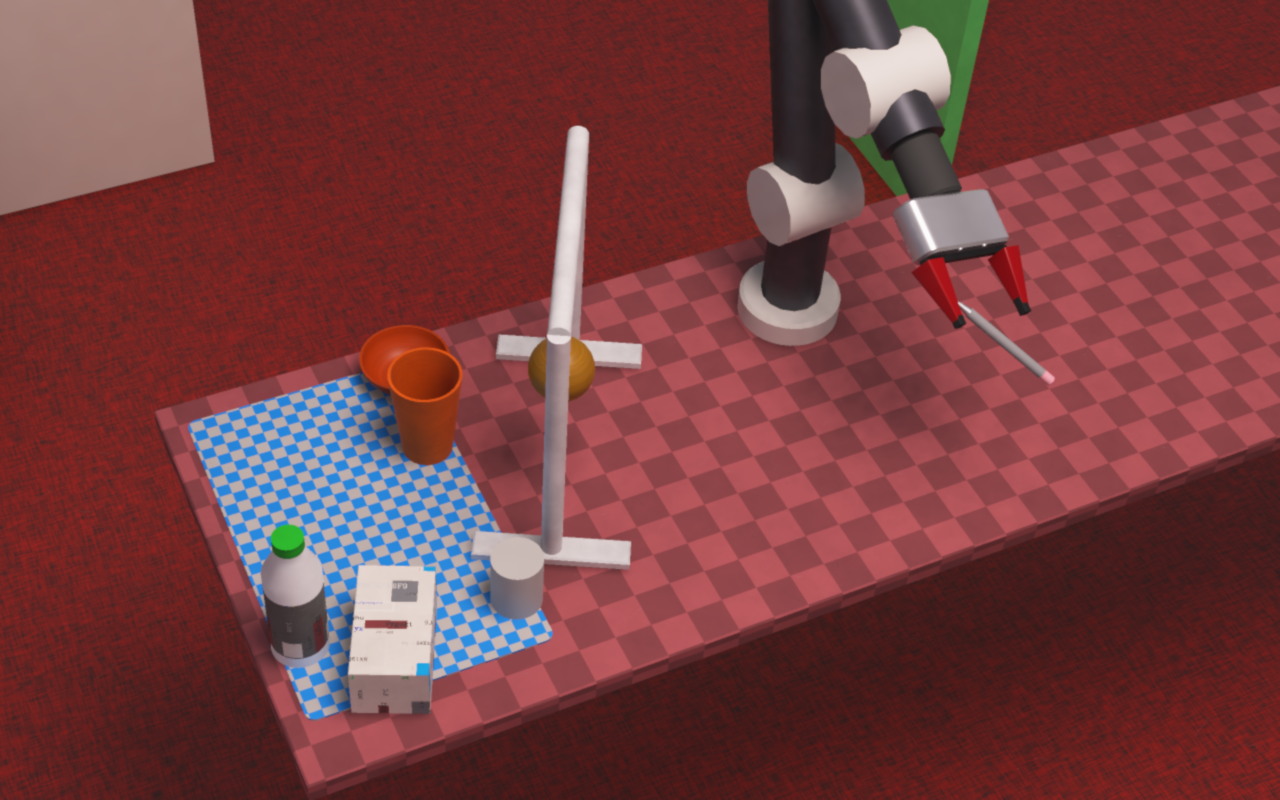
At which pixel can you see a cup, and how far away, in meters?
[425, 402], 2.001 meters

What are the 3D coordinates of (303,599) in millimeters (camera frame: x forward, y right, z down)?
(1836, -311, 184)

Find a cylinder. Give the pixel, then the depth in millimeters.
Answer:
(516,578), 1917 millimeters

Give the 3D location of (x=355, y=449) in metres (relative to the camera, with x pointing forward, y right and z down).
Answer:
(2.100, -0.300, 0.052)

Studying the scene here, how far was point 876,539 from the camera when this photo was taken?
2.060 meters

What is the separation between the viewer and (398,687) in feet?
6.071

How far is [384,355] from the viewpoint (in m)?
2.181

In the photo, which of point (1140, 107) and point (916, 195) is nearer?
point (916, 195)

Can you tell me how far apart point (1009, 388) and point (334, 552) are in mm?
768

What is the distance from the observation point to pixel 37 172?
3.423 meters

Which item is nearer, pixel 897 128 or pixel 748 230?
pixel 897 128

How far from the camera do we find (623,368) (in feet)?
7.231

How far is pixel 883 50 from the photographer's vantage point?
1.926 metres

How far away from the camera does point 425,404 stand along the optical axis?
6.575ft

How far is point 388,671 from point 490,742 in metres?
0.986

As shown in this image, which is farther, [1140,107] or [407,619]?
[1140,107]

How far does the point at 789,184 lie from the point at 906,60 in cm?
22.0

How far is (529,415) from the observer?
2.150 m

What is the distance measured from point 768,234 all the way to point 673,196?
145.2 centimetres
